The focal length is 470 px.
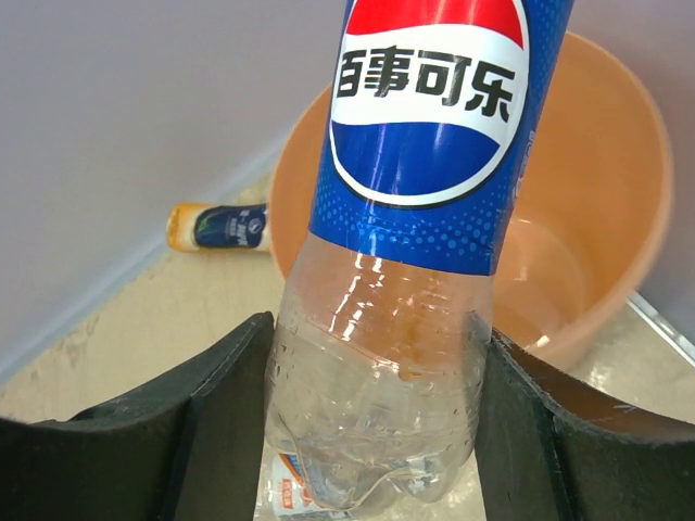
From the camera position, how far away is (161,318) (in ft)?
2.098

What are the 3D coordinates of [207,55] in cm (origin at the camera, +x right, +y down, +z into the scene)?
(-15.9, -23.3, 54.8)

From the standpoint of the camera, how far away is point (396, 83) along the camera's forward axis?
9.9 centimetres

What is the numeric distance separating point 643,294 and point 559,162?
167 millimetres

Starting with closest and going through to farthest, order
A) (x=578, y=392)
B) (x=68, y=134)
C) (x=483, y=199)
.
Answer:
(x=578, y=392) < (x=483, y=199) < (x=68, y=134)

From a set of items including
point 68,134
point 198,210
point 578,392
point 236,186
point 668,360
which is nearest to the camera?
point 578,392

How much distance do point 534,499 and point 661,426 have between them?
26 millimetres

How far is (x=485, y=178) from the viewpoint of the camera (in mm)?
102

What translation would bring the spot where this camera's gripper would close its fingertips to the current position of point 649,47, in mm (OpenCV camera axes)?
(164, -148, 107)

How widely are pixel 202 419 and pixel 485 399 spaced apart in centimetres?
6.5

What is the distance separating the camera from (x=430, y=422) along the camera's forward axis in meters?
0.114

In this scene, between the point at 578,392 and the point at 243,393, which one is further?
the point at 243,393

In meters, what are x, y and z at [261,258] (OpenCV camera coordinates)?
(-0.110, -0.002, 0.613)

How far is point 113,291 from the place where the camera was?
69.2 centimetres

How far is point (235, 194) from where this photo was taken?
2.218 ft

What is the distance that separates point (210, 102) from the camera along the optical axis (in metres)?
0.589

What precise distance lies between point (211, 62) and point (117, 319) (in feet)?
1.208

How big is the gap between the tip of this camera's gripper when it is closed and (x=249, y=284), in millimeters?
475

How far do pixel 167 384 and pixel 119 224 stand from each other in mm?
622

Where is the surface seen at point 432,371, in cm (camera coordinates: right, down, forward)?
(2.0, 2.7, 11.1)

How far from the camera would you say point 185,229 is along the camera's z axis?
60.0 cm

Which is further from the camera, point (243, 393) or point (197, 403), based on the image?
point (243, 393)

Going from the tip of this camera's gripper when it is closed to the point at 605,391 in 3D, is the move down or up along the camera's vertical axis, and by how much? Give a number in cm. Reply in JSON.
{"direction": "down", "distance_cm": 9.0}

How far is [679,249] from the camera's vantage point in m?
0.347

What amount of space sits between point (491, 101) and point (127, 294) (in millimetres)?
679

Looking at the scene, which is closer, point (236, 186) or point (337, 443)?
point (337, 443)

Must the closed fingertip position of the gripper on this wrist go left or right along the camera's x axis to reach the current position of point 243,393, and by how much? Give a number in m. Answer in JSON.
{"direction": "left", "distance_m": 0.030}
